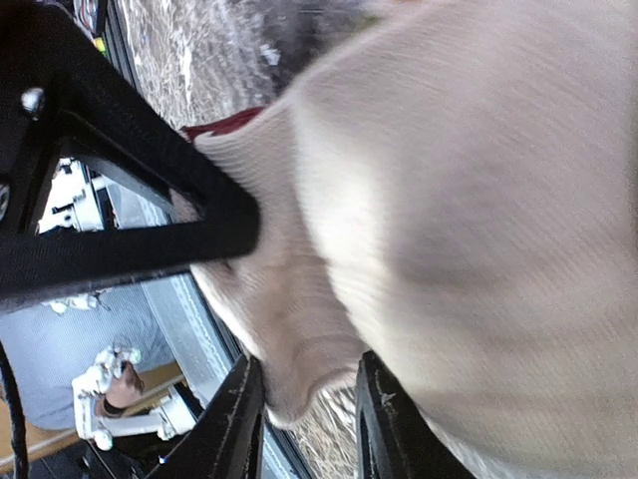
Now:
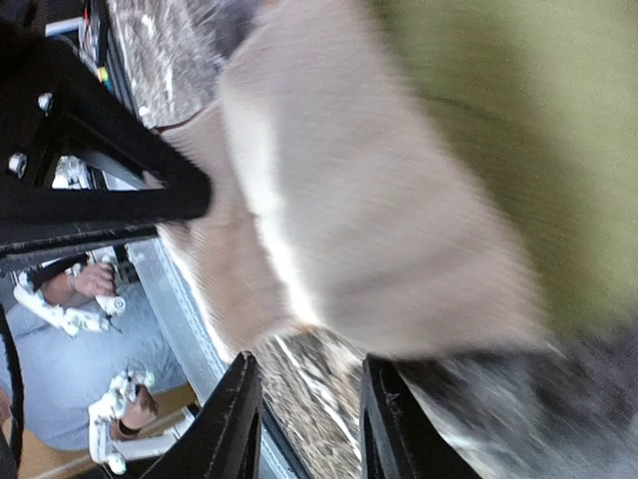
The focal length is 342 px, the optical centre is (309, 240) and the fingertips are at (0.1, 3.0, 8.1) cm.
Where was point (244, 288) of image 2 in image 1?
[300, 337]
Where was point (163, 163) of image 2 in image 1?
[199, 183]
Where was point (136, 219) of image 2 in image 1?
[164, 263]
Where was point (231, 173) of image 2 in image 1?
[293, 201]
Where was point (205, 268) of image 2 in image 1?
[258, 318]
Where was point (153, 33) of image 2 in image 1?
[166, 6]
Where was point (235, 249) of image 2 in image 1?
[290, 292]
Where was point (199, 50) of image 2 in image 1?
[235, 35]
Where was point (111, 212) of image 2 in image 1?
[131, 259]
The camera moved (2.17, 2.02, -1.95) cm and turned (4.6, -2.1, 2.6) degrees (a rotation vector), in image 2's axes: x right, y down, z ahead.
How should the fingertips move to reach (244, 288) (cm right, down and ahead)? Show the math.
In image 1: (300, 337)
Lens distortion: small
Without the rotation = (300, 337) rotated by (-4.6, 2.1, -2.6) degrees = (318, 367)
Shift in y = 367 - 288 = 79 px
Pixels from centre = 367 - 240 = 127 px
Depth = (focal length * move down - pixels from centre * move ahead) / shift = (342 * 2.02 - 127 * (-1.95)) / 79 = (690.84 - (-247.65)) / 79 = 938.49 / 79 = 11.9 cm
Right of the camera = (x - centre x) * depth / focal length = (244 - 309) * 11.9 / 342 = -2.3 cm
Down from the camera = (y - centre y) * depth / focal length = (288 - 240) * 11.9 / 342 = 1.7 cm
Offset = (right, down, depth) - fingertips = (-2.3, 1.7, 11.9) - (0.1, 3.0, 8.1) = (-2.4, -1.3, 3.8) cm
Between the fingers? no
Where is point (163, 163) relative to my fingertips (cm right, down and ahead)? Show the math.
In image 1: (199, 183)
Lens distortion: too large to triangulate
Estimated depth ≈ 10.2 cm
Right of the camera ≈ -4.7 cm
Down from the camera ≈ -2.5 cm
Offset = (right, down, depth) - fingertips = (-4.7, -2.5, 10.2) - (0.1, 3.0, 8.1) = (-4.8, -5.5, 2.1) cm
Between the fingers? no
